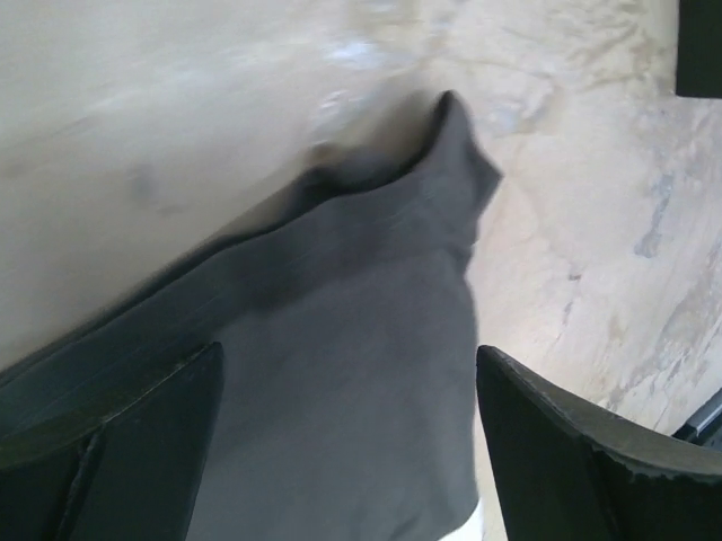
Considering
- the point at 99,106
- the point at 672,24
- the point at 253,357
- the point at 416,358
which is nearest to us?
the point at 99,106

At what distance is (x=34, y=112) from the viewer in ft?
0.382

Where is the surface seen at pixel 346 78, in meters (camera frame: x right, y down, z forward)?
(-0.004, -0.062, 0.157)

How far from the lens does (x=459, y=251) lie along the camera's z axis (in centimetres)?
20.4

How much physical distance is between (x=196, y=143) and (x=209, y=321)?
5.4cm

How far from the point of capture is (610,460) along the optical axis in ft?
0.212

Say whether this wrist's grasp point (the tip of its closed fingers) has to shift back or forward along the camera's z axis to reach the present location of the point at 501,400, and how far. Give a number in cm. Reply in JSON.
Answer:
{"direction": "back", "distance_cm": 3.1}

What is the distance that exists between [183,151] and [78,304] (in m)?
0.052

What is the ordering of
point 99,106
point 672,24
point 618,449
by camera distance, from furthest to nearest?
point 672,24 > point 99,106 > point 618,449

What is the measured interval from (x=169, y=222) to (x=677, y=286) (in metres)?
0.363

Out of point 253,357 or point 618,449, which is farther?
point 253,357

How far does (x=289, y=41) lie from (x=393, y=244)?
76 mm

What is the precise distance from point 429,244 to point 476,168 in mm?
36

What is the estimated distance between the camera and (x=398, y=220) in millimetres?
175

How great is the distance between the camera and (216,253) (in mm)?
152

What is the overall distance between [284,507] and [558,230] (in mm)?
184

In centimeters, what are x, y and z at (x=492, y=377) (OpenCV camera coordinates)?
(3.4, 2.8, 12.5)

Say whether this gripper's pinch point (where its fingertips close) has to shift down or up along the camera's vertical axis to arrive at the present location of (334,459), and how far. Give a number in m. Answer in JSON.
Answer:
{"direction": "down", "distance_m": 0.054}

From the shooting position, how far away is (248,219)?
0.508 ft

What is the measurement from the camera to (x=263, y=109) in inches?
5.75

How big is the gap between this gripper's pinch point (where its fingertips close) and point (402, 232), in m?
0.053

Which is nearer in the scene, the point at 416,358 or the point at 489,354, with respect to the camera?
the point at 489,354

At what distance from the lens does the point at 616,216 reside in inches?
10.85

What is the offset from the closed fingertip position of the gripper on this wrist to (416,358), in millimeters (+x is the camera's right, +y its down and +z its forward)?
(28, 14, 66)

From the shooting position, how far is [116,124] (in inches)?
4.99

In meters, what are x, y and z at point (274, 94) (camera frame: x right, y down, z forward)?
(-0.026, -0.053, 0.146)
